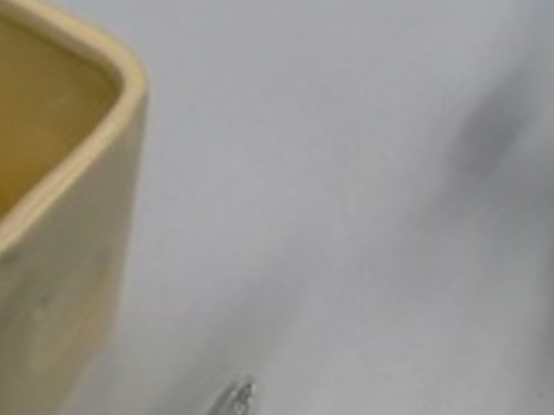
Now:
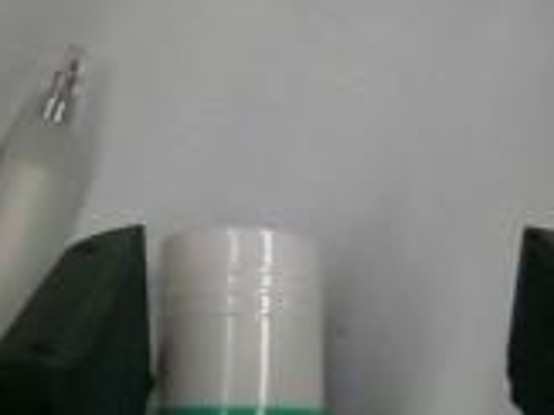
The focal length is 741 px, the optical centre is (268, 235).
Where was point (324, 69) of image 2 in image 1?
[379, 409]
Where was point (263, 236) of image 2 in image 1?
out of view
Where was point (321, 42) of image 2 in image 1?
[378, 393]
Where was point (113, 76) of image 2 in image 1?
[264, 394]
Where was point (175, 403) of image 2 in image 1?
out of view
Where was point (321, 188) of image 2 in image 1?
out of view
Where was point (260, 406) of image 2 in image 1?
out of view
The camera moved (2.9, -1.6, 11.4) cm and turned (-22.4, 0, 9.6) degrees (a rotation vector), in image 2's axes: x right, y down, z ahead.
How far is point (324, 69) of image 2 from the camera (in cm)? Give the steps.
Match in image 1: (379, 409)
Lens distortion: small
Without the rotation = (379, 409) rotated by (22.4, 0, -9.6) degrees = (381, 96)
Shift in x = 381 - 324 = 57 px
Pixels from centre = 381 - 268 = 113 px
Depth = (focal length * move right - pixels from centre * move ahead) / shift = (741 * 2.9 - 113 * 11.4) / 57 = (2148.9 - 1288.2) / 57 = 860.7 / 57 = 15.1 cm
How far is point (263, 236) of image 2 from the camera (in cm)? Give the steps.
Match in image 1: out of view, so can't triangulate
Estimated depth ≈ 10.7 cm
